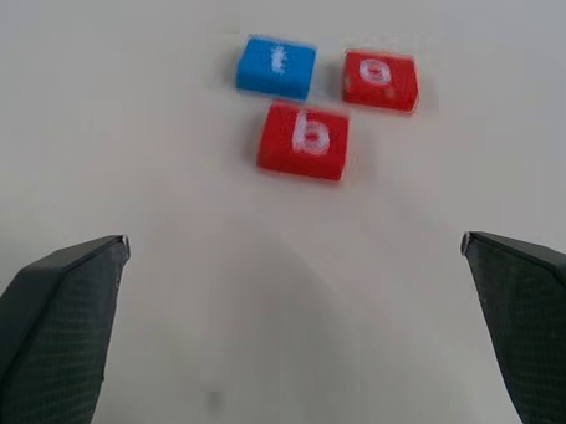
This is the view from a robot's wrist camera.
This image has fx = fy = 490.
Determine whether the blue block is narrower than 0.02 m. True or false?

false

